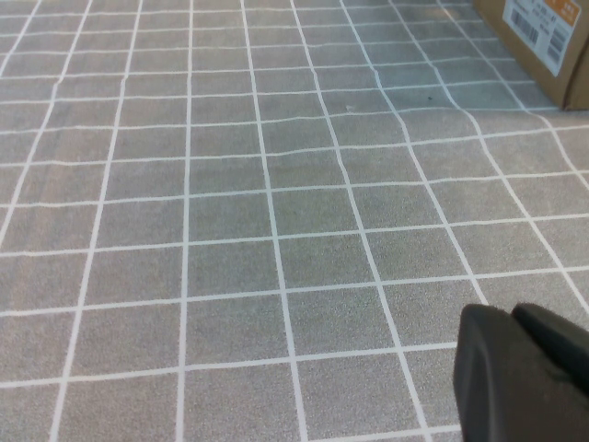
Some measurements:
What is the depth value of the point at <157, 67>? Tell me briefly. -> I'd estimate 44.7 centimeters.
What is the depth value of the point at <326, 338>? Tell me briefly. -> I'd estimate 25.6 centimeters.
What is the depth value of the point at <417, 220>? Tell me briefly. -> I'd estimate 31.7 centimeters.
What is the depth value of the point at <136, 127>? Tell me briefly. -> I'd estimate 38.4 centimeters.
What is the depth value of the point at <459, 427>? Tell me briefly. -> I'd estimate 22.5 centimeters.
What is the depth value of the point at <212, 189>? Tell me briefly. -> I'd estimate 33.6 centimeters.
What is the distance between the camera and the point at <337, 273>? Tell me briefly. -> Looks like 28.6 centimeters.
